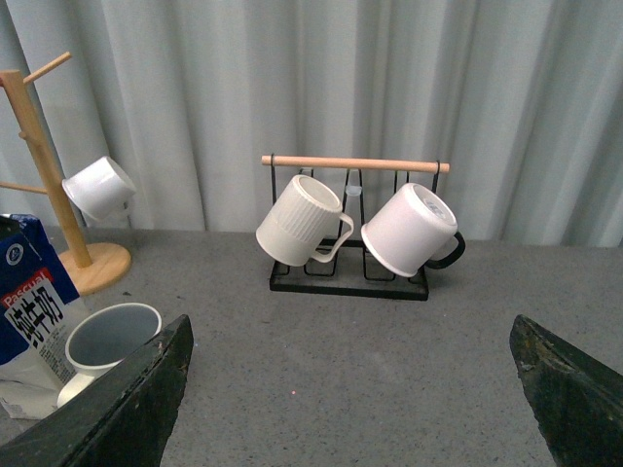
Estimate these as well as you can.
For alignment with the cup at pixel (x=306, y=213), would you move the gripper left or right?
left
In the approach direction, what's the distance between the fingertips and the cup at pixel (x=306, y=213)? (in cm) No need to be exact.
about 35 centimetres
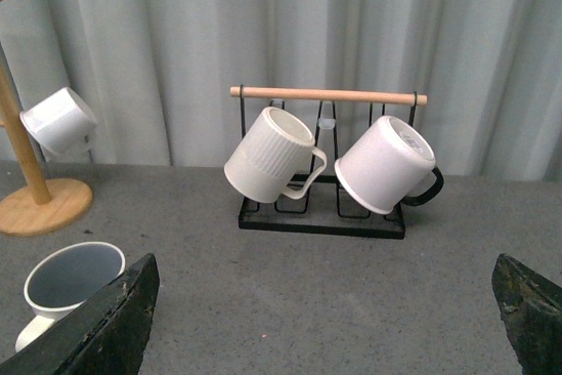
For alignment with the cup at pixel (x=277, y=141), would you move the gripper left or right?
left
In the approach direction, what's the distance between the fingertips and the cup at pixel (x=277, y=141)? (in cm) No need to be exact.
about 35 centimetres
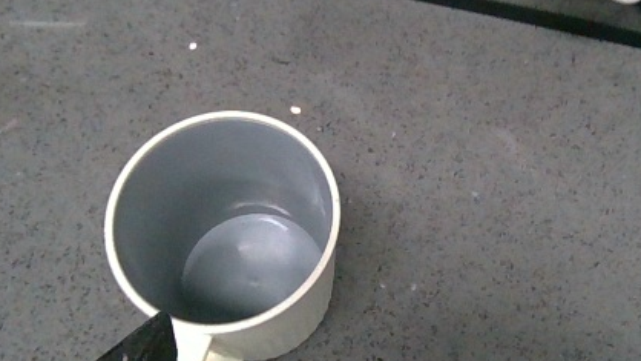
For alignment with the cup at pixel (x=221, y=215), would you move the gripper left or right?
left
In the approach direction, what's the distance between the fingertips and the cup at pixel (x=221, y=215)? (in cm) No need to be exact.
about 18 centimetres
